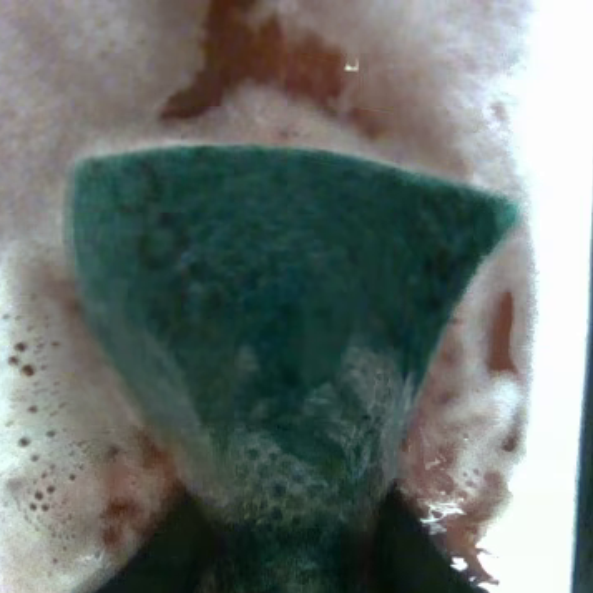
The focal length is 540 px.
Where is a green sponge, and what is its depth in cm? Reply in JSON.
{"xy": [278, 263], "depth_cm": 8.6}
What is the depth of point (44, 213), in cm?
9.6
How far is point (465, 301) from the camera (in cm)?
10.4
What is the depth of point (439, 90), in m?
0.102
